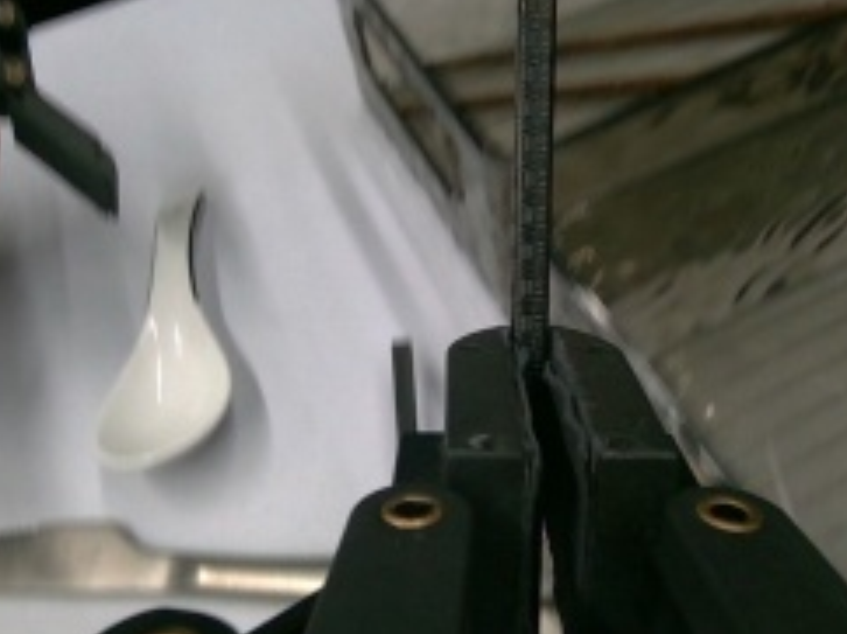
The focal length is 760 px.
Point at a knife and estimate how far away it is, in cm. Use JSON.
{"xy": [82, 555], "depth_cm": 21.9}
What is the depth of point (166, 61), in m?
0.375
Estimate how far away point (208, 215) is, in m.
0.304
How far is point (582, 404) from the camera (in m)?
0.080
